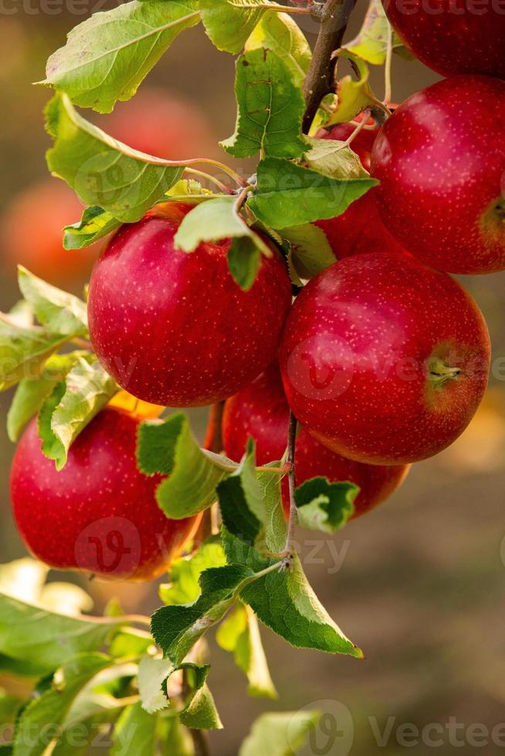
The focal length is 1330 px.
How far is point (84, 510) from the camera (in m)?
0.569
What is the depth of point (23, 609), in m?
0.628
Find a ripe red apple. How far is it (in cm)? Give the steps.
Position in the image: (384, 359)
Edge pixels: (326, 271), (443, 448)
Size in the image = √((443 − 326)² + (448 − 271)²) = 212 px
True size ≈ 7.7 cm
Distance = focal length × true size ÷ size in the image = 1330 × 7.7 ÷ 212 = 48.3 cm
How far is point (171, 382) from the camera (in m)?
0.487
